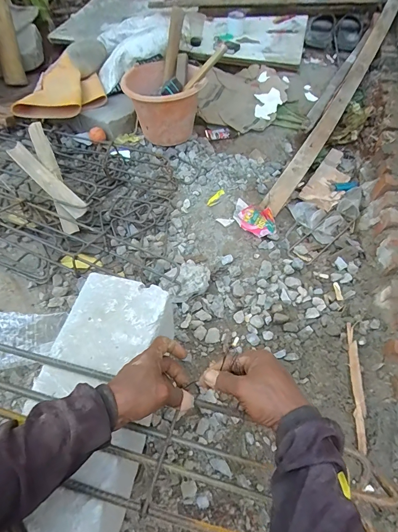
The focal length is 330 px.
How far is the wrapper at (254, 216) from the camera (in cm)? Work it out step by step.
Opposite edges: (233, 214), (275, 228)
Real span ~ 12.5 cm
Apparent span = sqrt((275 - 233)**2 + (228 - 214)**2) = 44 px
Depth = focal length * real span / apparent span = 330 * 12.5 / 44 = 93.8 cm
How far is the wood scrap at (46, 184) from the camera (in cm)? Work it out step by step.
Opposite edges: (12, 148), (83, 215)
Real span ~ 26.0 cm
Apparent span = sqrt((83 - 12)**2 + (215 - 148)**2) = 98 px
Depth = focal length * real span / apparent span = 330 * 26.0 / 98 = 87.6 cm
